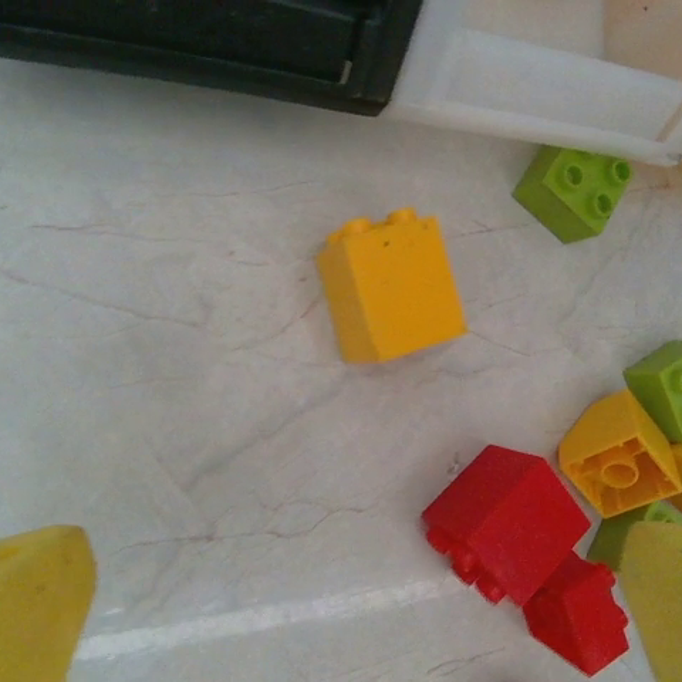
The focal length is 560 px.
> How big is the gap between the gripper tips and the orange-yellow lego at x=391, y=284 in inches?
4 inches
